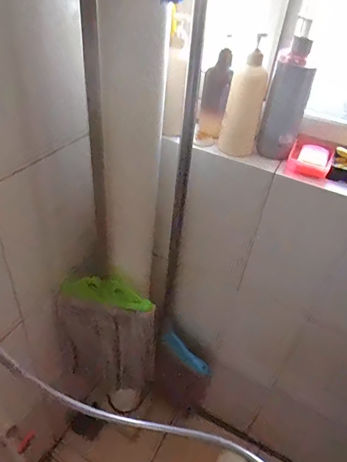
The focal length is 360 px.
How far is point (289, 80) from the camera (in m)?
0.621
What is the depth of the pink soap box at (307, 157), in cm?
69.0
